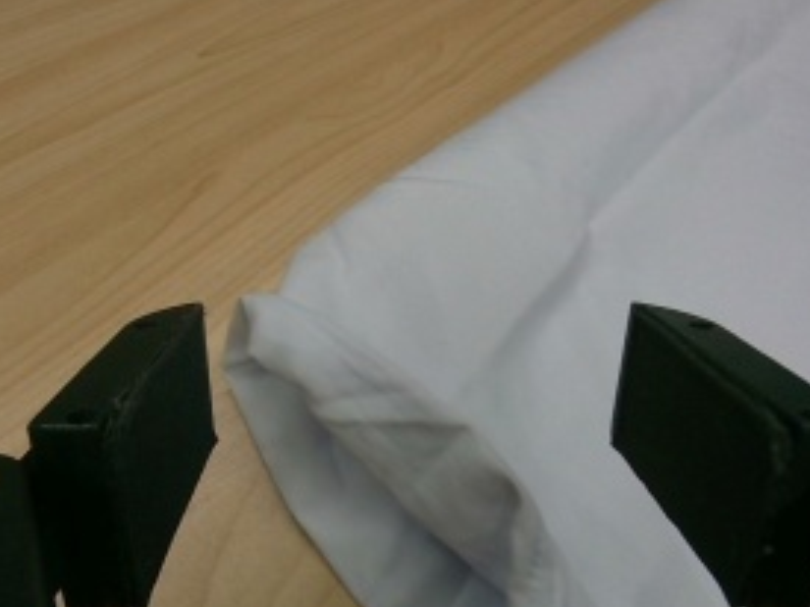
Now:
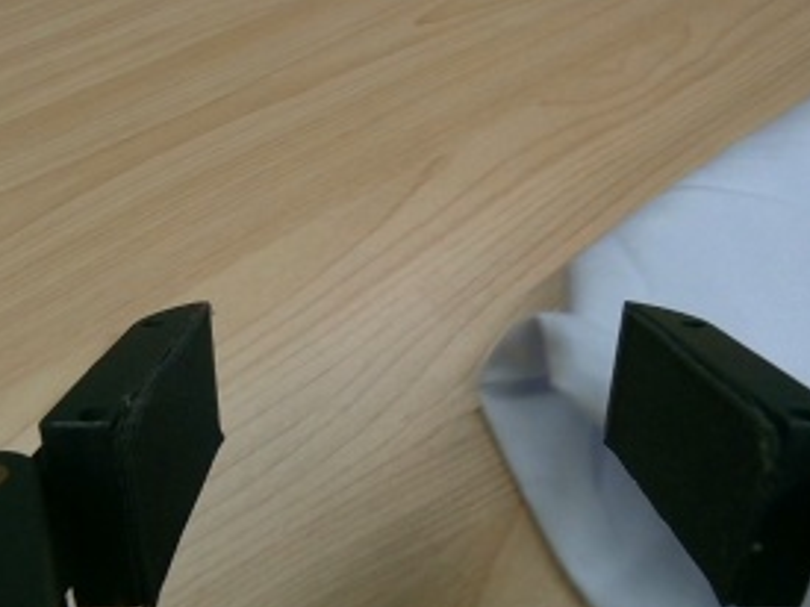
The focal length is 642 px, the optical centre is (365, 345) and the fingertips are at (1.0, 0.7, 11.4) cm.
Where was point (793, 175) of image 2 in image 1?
[485, 162]
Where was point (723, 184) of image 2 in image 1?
[425, 174]
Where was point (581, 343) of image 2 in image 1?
[271, 315]
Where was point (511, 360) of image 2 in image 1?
[238, 342]
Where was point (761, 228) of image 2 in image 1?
[454, 209]
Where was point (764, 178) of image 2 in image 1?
[459, 167]
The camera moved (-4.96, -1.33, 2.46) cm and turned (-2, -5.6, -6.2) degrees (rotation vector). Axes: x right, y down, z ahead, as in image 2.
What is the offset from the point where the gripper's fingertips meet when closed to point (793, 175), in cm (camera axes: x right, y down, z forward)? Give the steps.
Match in image 1: (485, 162)
Lens distortion: small
Corrected for the turn = (485, 162) rotated by (2, 5.6, 6.2) degrees = (574, 151)
Parallax in x = 574 - 793 = -219 px
Pixels from centre = 574 - 365 = 209 px
Depth = (focal length * move right - pixels from centre * move ahead) / parallax = (642 * (-4.96) - 209 * 2.46) / (-219) = (-3184.32 - 514.14) / (-219) = -3698.46 / (-219) = 16.9 cm
Right of the camera = (x - centre x) * depth / focal length = (793 - 365) * 16.9 / 642 = 11.3 cm
Down from the camera = (y - centre y) * depth / focal length = (175 - 345) * 16.9 / 642 = -4.5 cm
From the fingertips = (right, down, depth) - fingertips = (11.3, -4.5, 16.9) - (1.0, 0.7, 11.4) = (10.3, -5.2, 5.5) cm
Between the fingers? no
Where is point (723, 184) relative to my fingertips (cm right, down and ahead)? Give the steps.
Match in image 1: (425, 174)
Lens distortion: small
Corrected for the turn = (425, 174) rotated by (2, 5.6, 6.2) degrees = (510, 158)
Parallax in x = 510 - 723 = -213 px
Pixels from centre = 510 - 365 = 145 px
Depth = (focal length * move right - pixels from centre * move ahead) / parallax = (642 * (-4.96) - 145 * 2.46) / (-213) = (-3184.32 - 356.7) / (-213) = -3541.02 / (-213) = 16.6 cm
Right of the camera = (x - centre x) * depth / focal length = (723 - 365) * 16.6 / 642 = 9.3 cm
Down from the camera = (y - centre y) * depth / focal length = (184 - 345) * 16.6 / 642 = -4.2 cm
From the fingertips = (right, down, depth) - fingertips = (9.3, -4.2, 16.6) - (1.0, 0.7, 11.4) = (8.3, -4.9, 5.2) cm
Between the fingers? no
